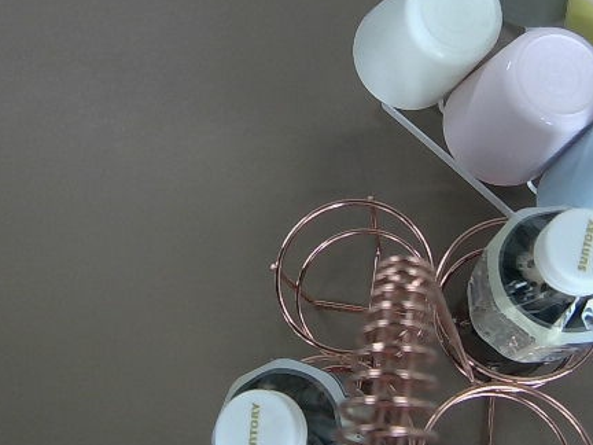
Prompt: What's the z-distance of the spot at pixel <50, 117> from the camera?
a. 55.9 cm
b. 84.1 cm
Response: a

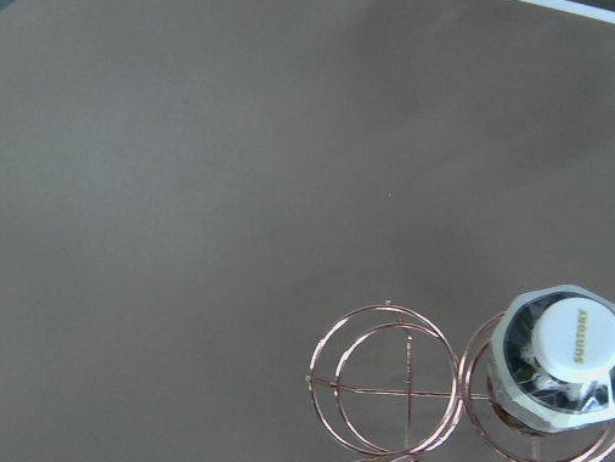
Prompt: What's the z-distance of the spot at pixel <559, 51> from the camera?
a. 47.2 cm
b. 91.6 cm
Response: a

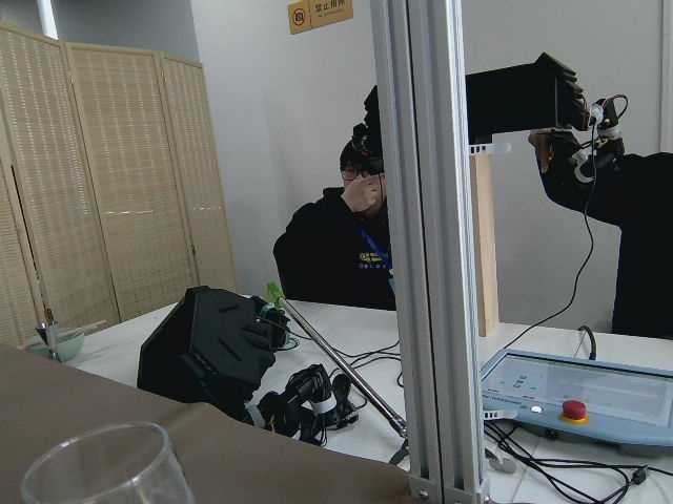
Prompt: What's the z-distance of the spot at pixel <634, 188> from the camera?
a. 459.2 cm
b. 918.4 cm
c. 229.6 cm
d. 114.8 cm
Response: d

